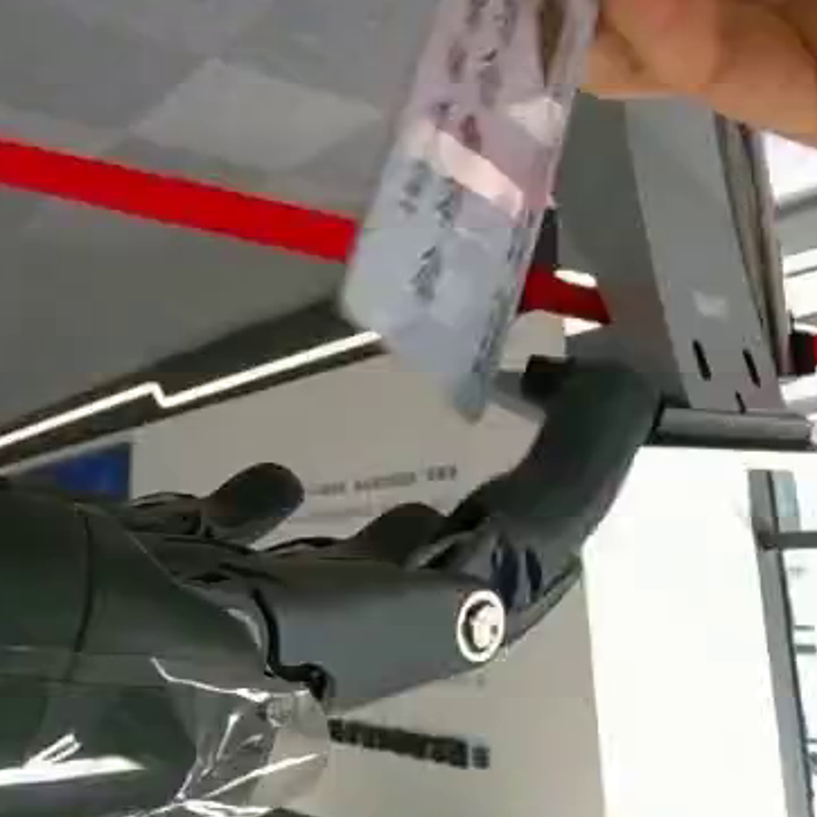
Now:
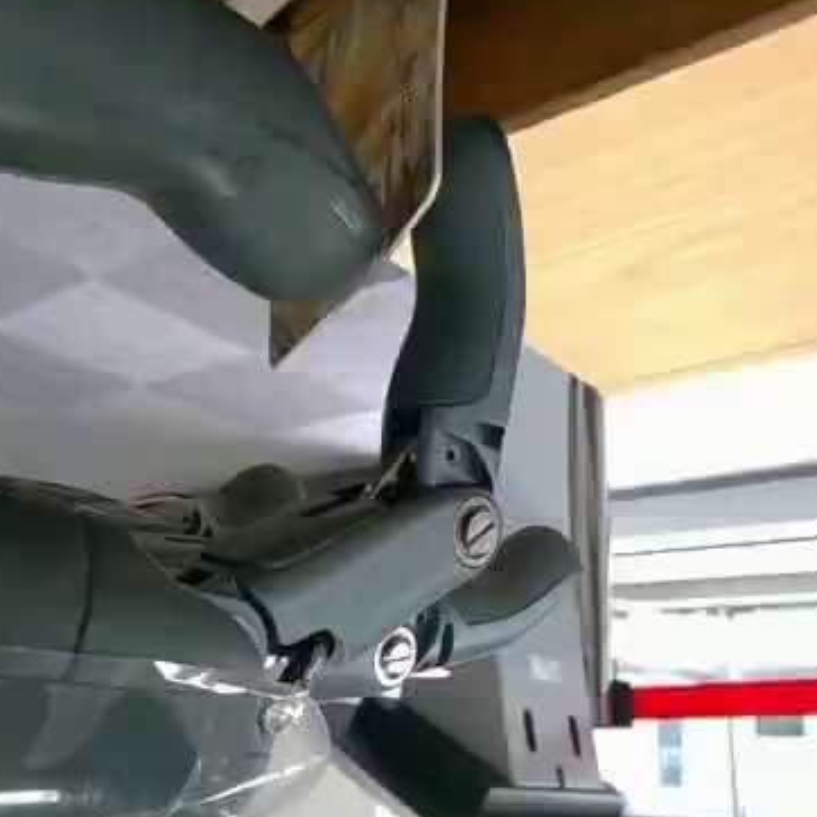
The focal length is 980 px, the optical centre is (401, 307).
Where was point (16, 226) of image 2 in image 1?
[126, 13]
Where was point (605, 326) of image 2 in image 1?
out of view
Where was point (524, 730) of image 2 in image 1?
[695, 358]
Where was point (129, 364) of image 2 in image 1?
[268, 149]
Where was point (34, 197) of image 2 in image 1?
out of view
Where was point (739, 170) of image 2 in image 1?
out of view
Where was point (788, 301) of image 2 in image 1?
out of view
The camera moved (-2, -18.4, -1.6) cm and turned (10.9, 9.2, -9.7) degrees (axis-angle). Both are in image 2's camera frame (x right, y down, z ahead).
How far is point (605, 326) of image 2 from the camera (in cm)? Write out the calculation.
Same point in image 1: out of view, so can't triangulate
Depth ≈ 53.7 cm
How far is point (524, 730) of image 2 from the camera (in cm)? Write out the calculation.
Same point in image 1: (695, 358)
Lens distortion: small
Corrected for the turn = (695, 358) rotated by (-10.9, -9.2, 9.7) degrees = (509, 580)
Shift in y = 580 - 730 = -150 px
Pixels from centre = 580 - 307 = 273 px
Depth = (focal length * move down - pixels from centre * move ahead) / shift = (980 * (-18.4) - 273 * (-1.6)) / (-150) = (-18032 - (-436.8)) / (-150) = -17595.2 / (-150) = 117.3 cm
